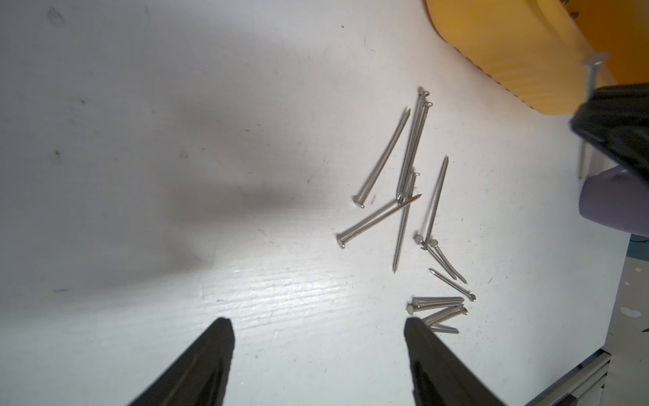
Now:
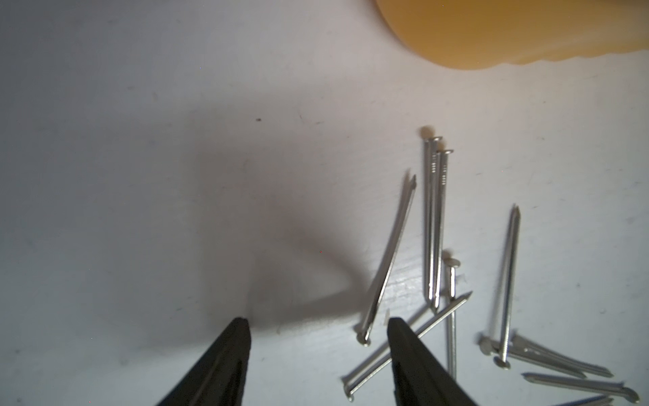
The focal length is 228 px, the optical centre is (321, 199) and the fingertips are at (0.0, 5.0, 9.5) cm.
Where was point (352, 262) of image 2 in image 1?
[365, 150]
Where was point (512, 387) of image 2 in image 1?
[423, 274]
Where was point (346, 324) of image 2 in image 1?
[348, 194]
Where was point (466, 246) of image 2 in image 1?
[422, 169]
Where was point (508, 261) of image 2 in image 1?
[437, 189]
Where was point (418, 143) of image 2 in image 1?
[415, 94]
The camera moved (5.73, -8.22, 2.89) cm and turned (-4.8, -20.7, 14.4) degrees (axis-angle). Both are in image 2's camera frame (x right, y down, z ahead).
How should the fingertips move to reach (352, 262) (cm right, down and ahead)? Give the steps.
Match in image 1: (365, 150)
Lens distortion: small
With the camera's turn undone = (365, 150) rotated by (4.8, 20.7, -14.4) degrees = (443, 98)
Shift in y = 98 - 262 = -164 px
Pixels from centre = 98 - 199 = -101 px
Depth = (focal length × move down - pixels from centre × move ahead) / shift = (228 × (-8.22) - (-101) × 2.89) / (-164) = (-1874.16 - (-291.89)) / (-164) = -1582.27 / (-164) = 9.6 cm
Right of the camera ≈ 1.3 cm
Down from the camera ≈ 2.5 cm
From the fingertips = (right, down, depth) - fingertips = (1.3, 2.5, 9.6) - (0.0, 5.0, 9.5) = (1.3, -2.5, 0.1) cm
Is that point where the fingertips would close? no
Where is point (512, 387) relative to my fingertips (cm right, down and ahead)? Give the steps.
Match in image 1: (423, 274)
Lens distortion: small
With the camera's turn undone = (423, 274) rotated by (4.8, 20.7, -14.4) degrees = (562, 225)
Shift in y = 225 - 387 = -162 px
Pixels from centre = 225 - 199 = 26 px
Depth = (focal length × move down - pixels from centre × move ahead) / shift = (228 × (-8.22) - 26 × 2.89) / (-162) = (-1874.16 - 75.14) / (-162) = -1949.3 / (-162) = 12.0 cm
Right of the camera ≈ 10.1 cm
Down from the camera ≈ 9.3 cm
From the fingertips = (right, down, depth) - fingertips = (10.1, 9.3, 12.0) - (0.0, 5.0, 9.5) = (10.1, 4.3, 2.5) cm
Is that point where the fingertips would close? no
